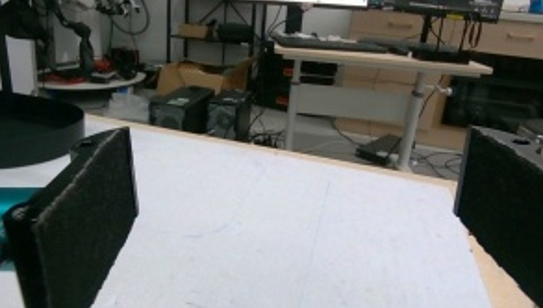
**Is the distance from the camera to the spot at x=217, y=110 smaller than the distance from the camera to the spot at x=286, y=269?**
no

**Need depth of the spot at x=425, y=158 from the camera. [metres]**
2.41 m

**Can you measure the spot at x=347, y=97 to the spot at x=286, y=269? [metres]**
1.72 m

**How far is it from the spot at x=134, y=95 over to the spot at x=529, y=114? [metres]**
2.62 m

**How far is the spot at x=134, y=95 from me, looking through this camera? [metres]**
2.98 m

**How far is the spot at x=217, y=110 from the spot at x=128, y=21? [metres]**
2.08 m

**Distance of the spot at x=128, y=21 from the lens? [metres]**
3.41 m

